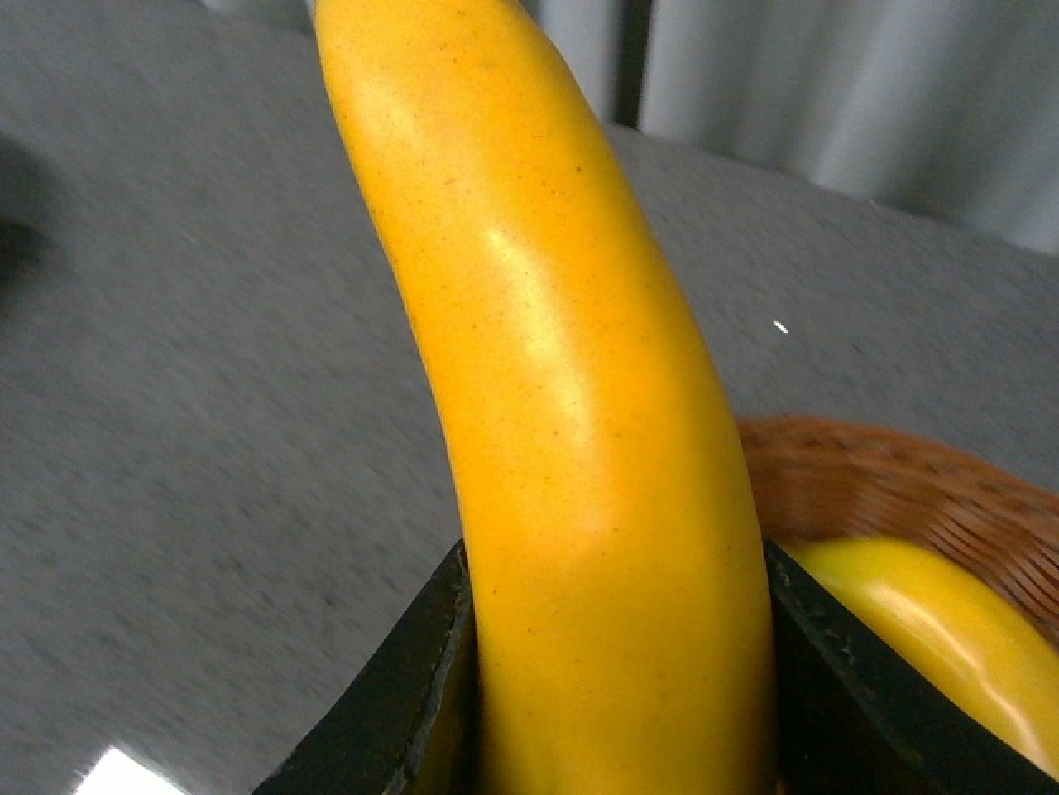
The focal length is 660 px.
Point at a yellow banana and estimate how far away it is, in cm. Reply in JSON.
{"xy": [561, 433], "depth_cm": 7.4}
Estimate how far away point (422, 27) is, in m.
0.086
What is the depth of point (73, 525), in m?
0.287
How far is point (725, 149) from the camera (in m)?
0.427
